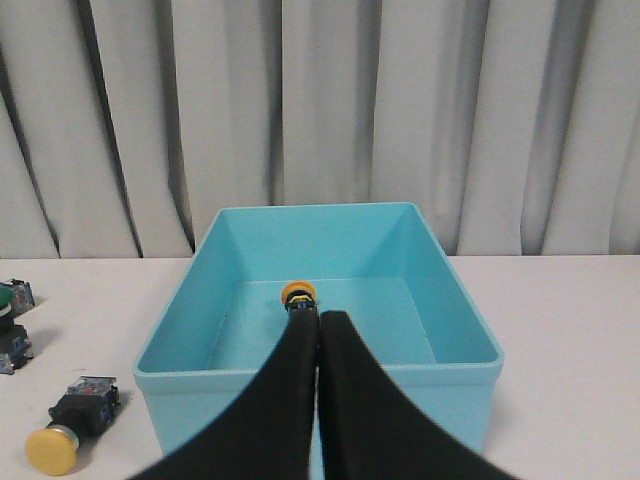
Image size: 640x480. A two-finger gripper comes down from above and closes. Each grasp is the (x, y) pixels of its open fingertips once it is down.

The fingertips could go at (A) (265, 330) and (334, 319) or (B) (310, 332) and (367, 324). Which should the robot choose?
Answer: A

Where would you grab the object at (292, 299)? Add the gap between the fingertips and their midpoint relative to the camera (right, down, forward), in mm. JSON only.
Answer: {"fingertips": [[276, 317], [325, 311]], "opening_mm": 54, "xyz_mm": [-17, 93, 534]}

